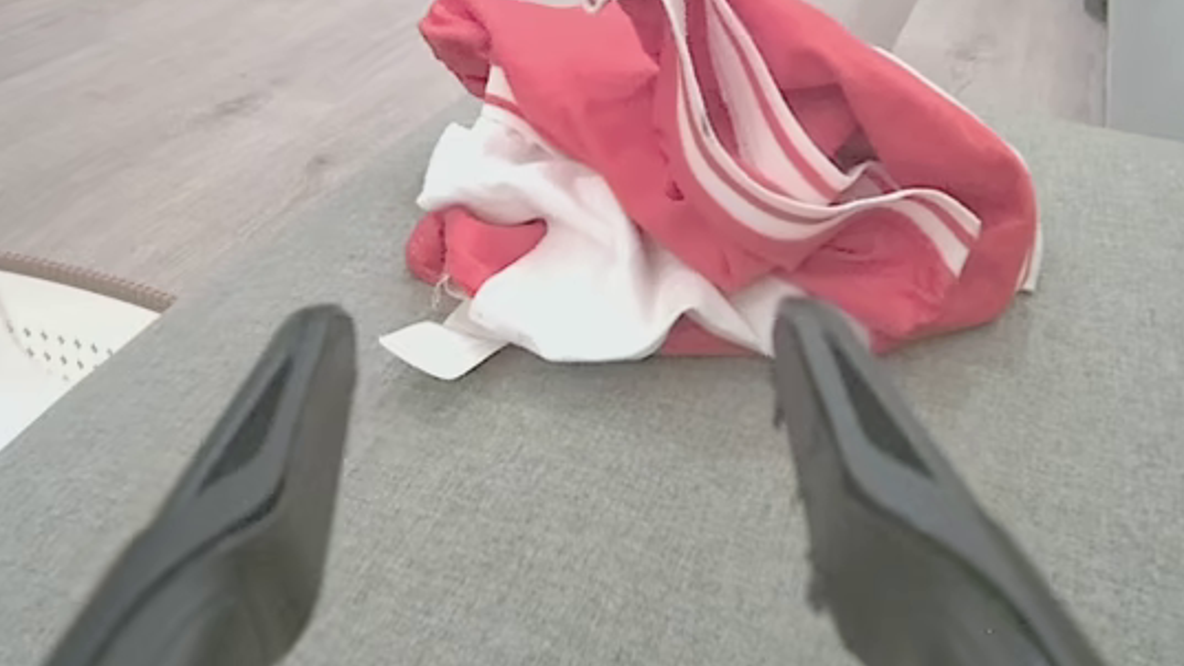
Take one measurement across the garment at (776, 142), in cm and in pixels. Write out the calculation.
Real span: about 16.4 cm
Opposite edges: (432, 162), (991, 130)
Span in the image = sqrt((991 - 432)^2 + (162 - 130)^2) = 560 px
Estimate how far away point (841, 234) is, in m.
0.30
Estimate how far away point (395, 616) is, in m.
0.23
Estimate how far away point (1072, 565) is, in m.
0.24
